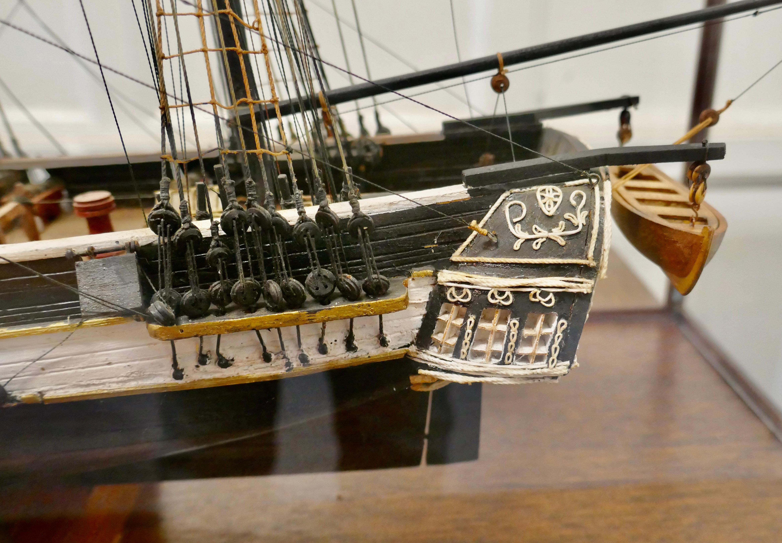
- farther-by the surface at (631, 390) vs the tan rope near (514, 281): 7cm.
- the wooden ship's boat near (666, 224) depth (from camera): 21cm.
- range to the small wooden block near (109, 284): 18cm.
